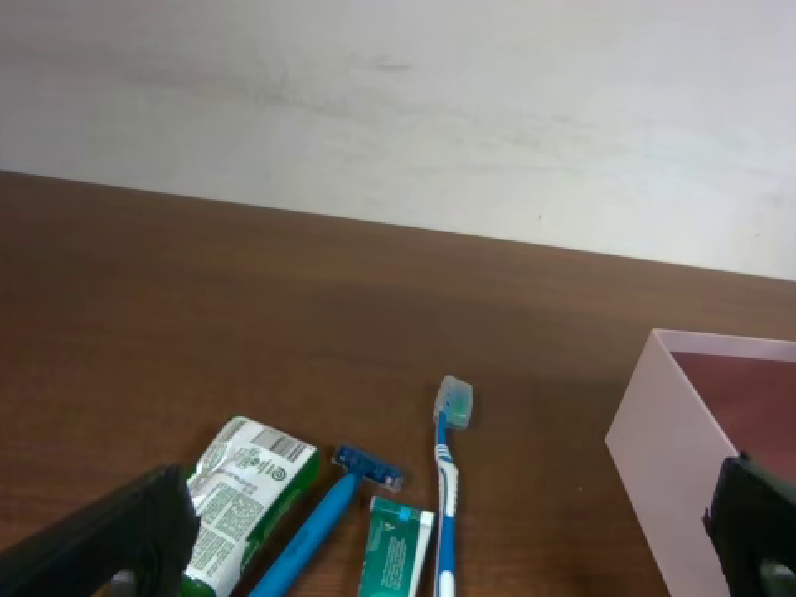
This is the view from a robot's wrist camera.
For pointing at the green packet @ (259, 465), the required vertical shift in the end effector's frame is down.
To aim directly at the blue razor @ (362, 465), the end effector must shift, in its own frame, down.
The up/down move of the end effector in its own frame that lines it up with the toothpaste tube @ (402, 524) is 14.9 centimeters down.
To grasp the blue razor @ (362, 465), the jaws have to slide left.
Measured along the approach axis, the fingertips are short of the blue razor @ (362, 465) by 15.8 centimeters.
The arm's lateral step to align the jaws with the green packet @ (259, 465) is 9.6 centimeters to the left.
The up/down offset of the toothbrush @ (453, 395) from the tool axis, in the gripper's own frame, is 14.4 centimeters down.
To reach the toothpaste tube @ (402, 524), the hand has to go left.
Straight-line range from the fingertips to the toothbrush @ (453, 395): 26.6 centimeters.
